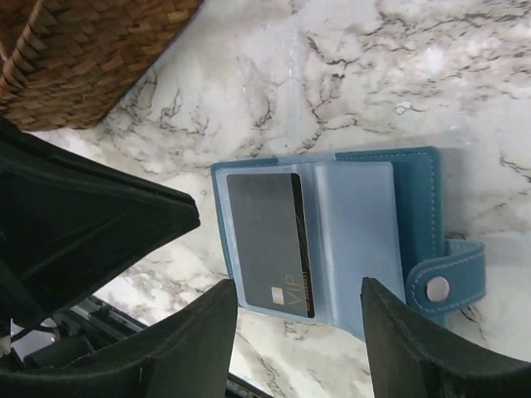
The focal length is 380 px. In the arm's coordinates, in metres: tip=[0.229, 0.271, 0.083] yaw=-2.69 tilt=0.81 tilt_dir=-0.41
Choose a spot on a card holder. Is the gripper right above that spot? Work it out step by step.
Card holder: at (372, 204)
Going straight down, the gripper lands at: (356, 253)
Error right in the image: about 0.010 m
Error up in the image: about 0.026 m
Image right, in the arm's axes = (cos(yaw), sin(yaw)) = (cos(-2.69), sin(-2.69)) = (-0.900, -0.436)
Image up, in the arm's axes = (-sin(yaw), cos(yaw)) = (0.436, -0.900)
Move = error right * image right + error up * image up = 0.010 * (-0.900, -0.436) + 0.026 * (0.436, -0.900) = (0.002, -0.028) m
Target = tip + move = (0.229, 0.271) + (0.002, -0.028) = (0.231, 0.243) m
Length of the move = sqrt(0.002^2 + (-0.028)^2) = 0.028 m
Lined up (within 0.02 m)? 0.028 >= 0.02, so no
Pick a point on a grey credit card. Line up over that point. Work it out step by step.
Grey credit card: at (266, 200)
Going straight down, the gripper lands at: (356, 253)
Error right in the image: about -0.058 m
Error up in the image: about 0.019 m
Image right, in the arm's axes = (cos(yaw), sin(yaw)) = (cos(-2.69), sin(-2.69)) = (-0.900, -0.436)
Image up, in the arm's axes = (-sin(yaw), cos(yaw)) = (0.436, -0.900)
Move = error right * image right + error up * image up = -0.058 * (-0.900, -0.436) + 0.019 * (0.436, -0.900) = (0.060, 0.008) m
Target = tip + move = (0.229, 0.271) + (0.060, 0.008) = (0.289, 0.279) m
Length of the move = sqrt(0.060^2 + 0.008^2) = 0.061 m
Already lined up (within 0.02 m)? 0.061 >= 0.02, so no
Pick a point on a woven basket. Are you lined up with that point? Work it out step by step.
Woven basket: at (73, 54)
Going straight down, the gripper lands at: (356, 253)
Error right in the image: about -0.163 m
Error up in the image: about 0.100 m
Image right, in the arm's axes = (cos(yaw), sin(yaw)) = (cos(-2.69), sin(-2.69)) = (-0.900, -0.436)
Image up, in the arm's axes = (-sin(yaw), cos(yaw)) = (0.436, -0.900)
Move = error right * image right + error up * image up = -0.163 * (-0.900, -0.436) + 0.100 * (0.436, -0.900) = (0.190, -0.019) m
Target = tip + move = (0.229, 0.271) + (0.190, -0.019) = (0.419, 0.252) m
Length of the move = sqrt(0.190^2 + (-0.019)^2) = 0.191 m
Lined up (within 0.02 m)? 0.191 >= 0.02, so no
